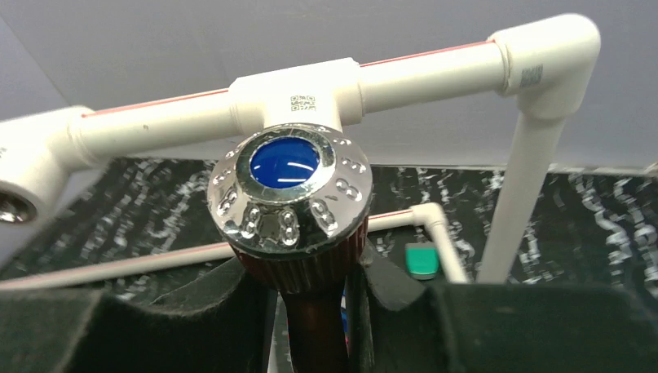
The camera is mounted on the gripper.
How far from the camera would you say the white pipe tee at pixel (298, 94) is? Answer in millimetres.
around 162 mm
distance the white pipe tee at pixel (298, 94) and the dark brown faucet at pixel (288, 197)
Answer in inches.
around 3.8 in
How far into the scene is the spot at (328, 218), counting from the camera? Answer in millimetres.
around 76 mm
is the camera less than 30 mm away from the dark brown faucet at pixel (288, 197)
nope
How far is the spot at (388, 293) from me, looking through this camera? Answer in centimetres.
around 7.6 cm
